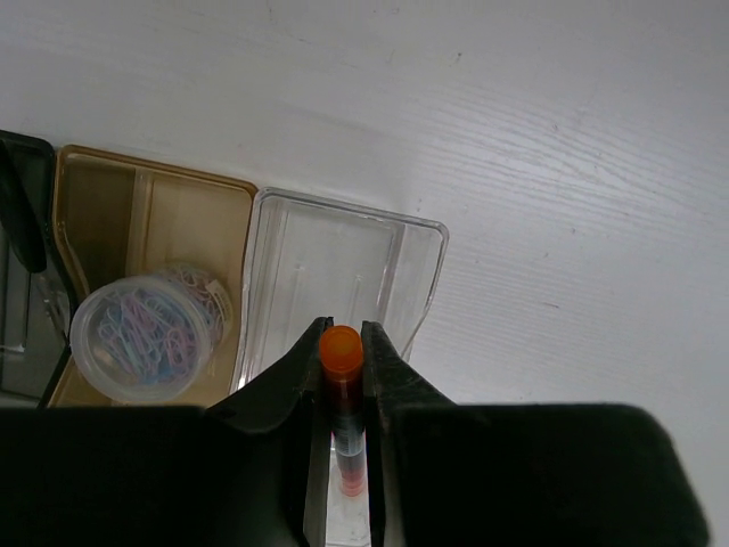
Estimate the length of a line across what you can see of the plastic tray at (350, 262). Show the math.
Actual span ≈ 10.4 cm
Edges: (243, 285), (426, 312)
Span in the image = √((426 - 243)² + (312 - 285)²) = 185 px
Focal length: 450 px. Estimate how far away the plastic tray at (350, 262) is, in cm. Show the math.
Distance = focal length × actual span / span in the image = 450 × 10.4 / 185 = 25.3 cm
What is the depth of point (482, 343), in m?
0.260
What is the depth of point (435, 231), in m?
0.246
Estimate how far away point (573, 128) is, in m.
0.236
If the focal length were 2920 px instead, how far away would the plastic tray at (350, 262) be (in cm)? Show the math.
Distance = focal length × actual span / span in the image = 2920 × 10.4 / 185 = 164.2 cm
